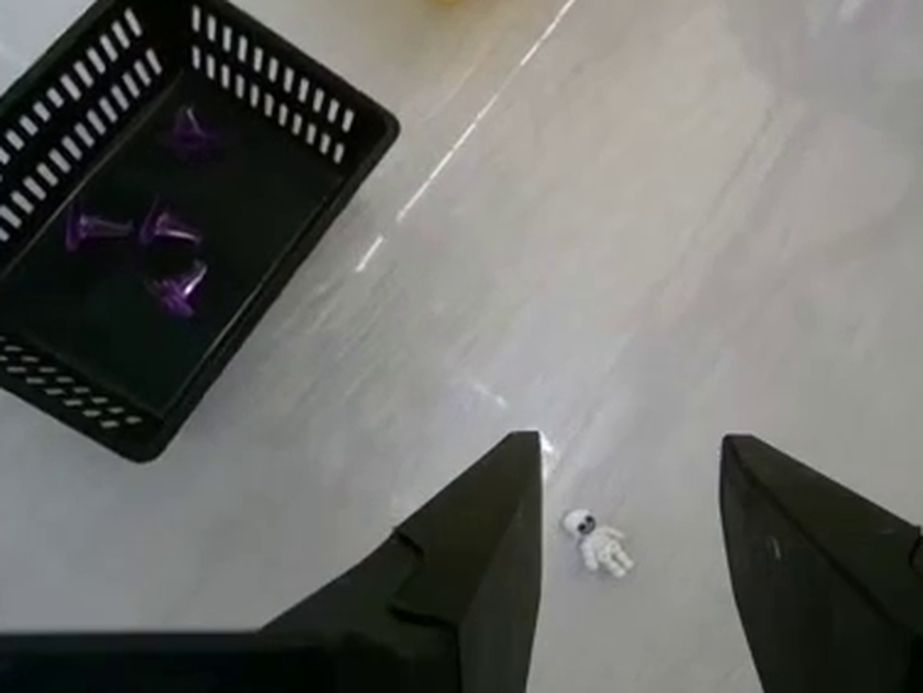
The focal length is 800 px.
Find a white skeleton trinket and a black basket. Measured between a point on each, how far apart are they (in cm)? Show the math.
White skeleton trinket: pixel (596, 542), depth: about 34.6 cm
Black basket: pixel (116, 202), depth: about 31.5 cm
Offset across the image: about 24.1 cm
Depth offset = 34.6 - 31.5 = 3.1 cm
Total distance = sqrt(offset across the image^2 + depth offset^2) = sqrt(24.1^2 + 3.1^2) = 24.3 cm
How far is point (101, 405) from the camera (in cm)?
28.5
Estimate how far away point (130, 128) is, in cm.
32.1
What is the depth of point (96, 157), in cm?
31.4
